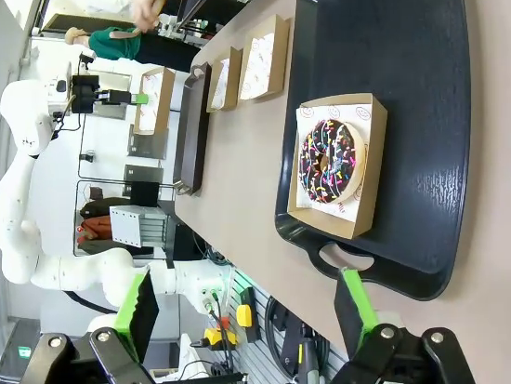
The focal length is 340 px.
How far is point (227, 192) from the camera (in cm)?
75.1
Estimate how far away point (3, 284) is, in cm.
335.4
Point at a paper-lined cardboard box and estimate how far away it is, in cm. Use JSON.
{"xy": [267, 45], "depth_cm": 58.0}
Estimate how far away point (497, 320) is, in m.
0.192
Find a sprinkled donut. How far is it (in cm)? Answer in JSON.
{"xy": [331, 163], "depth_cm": 34.8}
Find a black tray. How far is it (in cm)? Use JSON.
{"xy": [380, 29], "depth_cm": 33.3}
